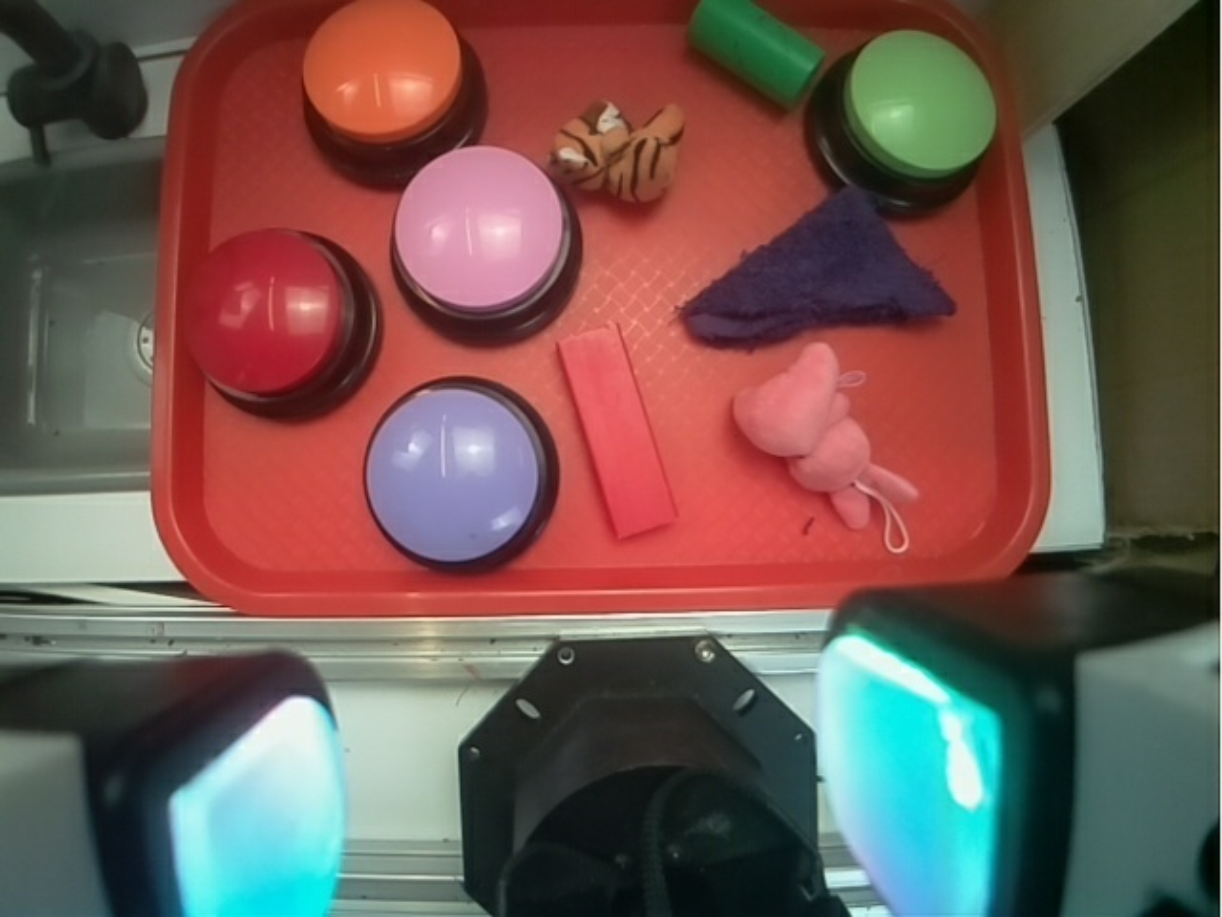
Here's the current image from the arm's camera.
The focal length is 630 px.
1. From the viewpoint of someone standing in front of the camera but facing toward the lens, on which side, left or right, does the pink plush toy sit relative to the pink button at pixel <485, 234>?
Left
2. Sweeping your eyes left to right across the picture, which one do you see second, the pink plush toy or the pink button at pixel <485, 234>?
The pink plush toy
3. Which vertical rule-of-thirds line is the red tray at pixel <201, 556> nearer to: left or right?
Left
